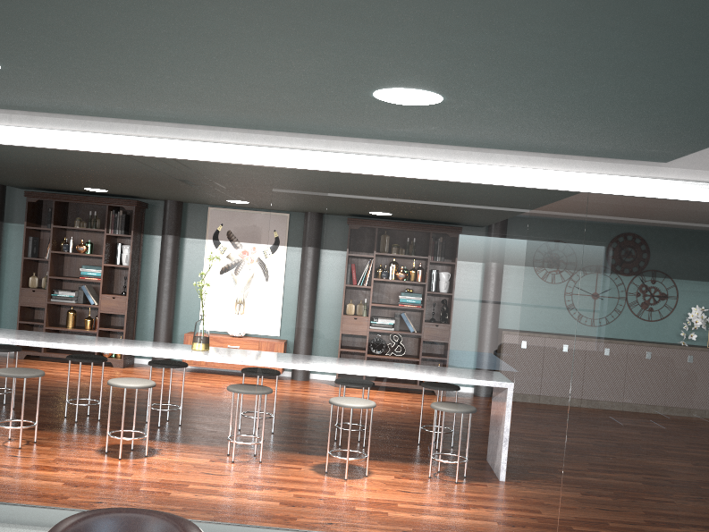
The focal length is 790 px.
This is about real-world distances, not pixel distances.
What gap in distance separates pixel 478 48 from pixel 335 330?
2022mm

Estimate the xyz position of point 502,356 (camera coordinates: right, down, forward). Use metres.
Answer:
(0.72, 0.44, 3.89)

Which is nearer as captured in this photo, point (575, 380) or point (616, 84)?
point (616, 84)

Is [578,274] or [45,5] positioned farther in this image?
[578,274]

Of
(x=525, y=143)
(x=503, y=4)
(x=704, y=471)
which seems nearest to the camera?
(x=503, y=4)

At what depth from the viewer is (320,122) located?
3.45m

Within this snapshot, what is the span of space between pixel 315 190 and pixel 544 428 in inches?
64.0

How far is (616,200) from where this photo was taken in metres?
3.88

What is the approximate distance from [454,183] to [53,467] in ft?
10.2

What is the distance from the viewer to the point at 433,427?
390 centimetres

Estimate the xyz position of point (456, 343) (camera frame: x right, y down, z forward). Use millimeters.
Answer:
(501, 383, 3896)

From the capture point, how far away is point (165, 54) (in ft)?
8.16

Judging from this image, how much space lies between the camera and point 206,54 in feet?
8.07

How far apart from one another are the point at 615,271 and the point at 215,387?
553 centimetres

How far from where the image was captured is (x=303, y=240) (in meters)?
3.92

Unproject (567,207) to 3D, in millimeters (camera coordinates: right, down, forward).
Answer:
(1040, -283, 3888)

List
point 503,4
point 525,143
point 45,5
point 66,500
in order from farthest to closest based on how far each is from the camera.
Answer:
point 66,500
point 525,143
point 45,5
point 503,4

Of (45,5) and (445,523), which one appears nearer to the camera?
(45,5)

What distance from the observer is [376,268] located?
3.90 meters

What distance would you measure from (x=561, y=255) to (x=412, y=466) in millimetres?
1269

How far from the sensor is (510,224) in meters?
3.89

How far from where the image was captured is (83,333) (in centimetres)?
974

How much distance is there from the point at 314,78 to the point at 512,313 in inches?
69.5
